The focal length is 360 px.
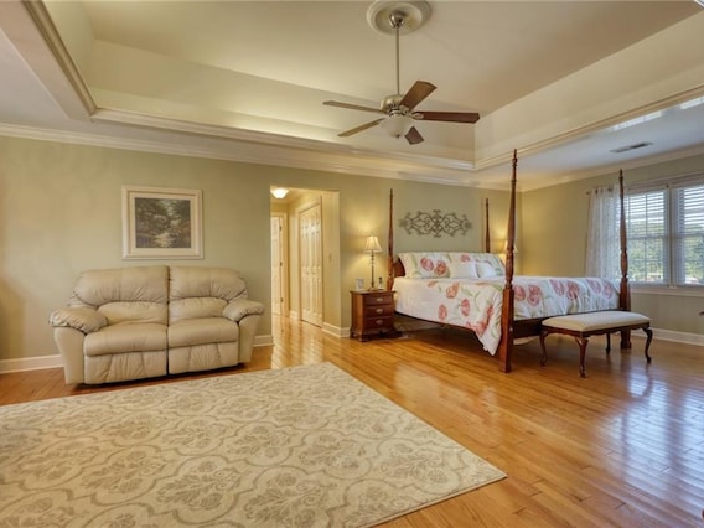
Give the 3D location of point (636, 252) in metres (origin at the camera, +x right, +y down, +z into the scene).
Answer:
(4.08, -0.17, 5.06)

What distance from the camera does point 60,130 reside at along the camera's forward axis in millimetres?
3774

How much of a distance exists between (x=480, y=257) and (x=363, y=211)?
6.79 ft

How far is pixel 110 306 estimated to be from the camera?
12.1ft

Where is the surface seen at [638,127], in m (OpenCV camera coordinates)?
(3.02, -1.44, 3.72)

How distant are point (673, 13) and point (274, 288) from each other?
6.93 metres

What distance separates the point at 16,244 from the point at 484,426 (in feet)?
15.2

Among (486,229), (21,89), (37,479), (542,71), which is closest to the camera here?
(37,479)

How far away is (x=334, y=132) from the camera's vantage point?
14.9ft

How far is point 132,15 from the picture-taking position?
2.88 metres

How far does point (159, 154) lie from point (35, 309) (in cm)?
206

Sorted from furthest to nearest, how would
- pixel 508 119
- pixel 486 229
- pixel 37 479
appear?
pixel 486 229
pixel 508 119
pixel 37 479

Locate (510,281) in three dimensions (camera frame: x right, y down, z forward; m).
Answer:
(1.55, 0.17, 3.48)

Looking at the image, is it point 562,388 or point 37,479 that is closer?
point 37,479

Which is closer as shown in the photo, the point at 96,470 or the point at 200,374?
the point at 96,470

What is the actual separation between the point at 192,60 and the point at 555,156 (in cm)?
449

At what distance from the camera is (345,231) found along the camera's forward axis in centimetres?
520

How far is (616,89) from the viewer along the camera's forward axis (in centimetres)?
345

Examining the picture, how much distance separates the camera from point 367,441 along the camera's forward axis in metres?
2.14

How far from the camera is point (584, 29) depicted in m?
2.96

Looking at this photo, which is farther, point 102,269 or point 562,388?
point 102,269

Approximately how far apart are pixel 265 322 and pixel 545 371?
10.8 ft

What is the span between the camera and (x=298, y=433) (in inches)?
89.1
